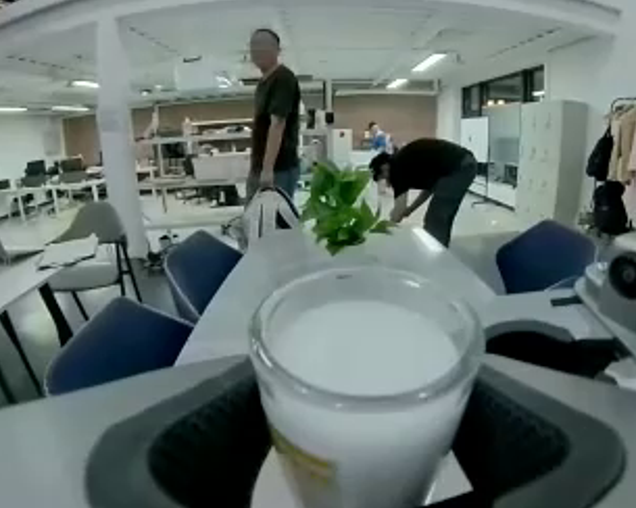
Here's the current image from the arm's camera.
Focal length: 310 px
foreground pick, the spot at pixel [505, 265] vs the spot at pixel [330, 34] - the spot at pixel [505, 265]
shallower of the spot at pixel [149, 44] and the spot at pixel [505, 23] - the spot at pixel [505, 23]
the spot at pixel [505, 265] → the spot at pixel [555, 42] length - 4.42 m
nearer of the spot at pixel [334, 252] and the spot at pixel [555, 42] - the spot at pixel [334, 252]
depth of the spot at pixel [165, 227] - 3.25 m
Euclidean the spot at pixel [334, 252]–the spot at pixel [330, 34] - 4.32 m
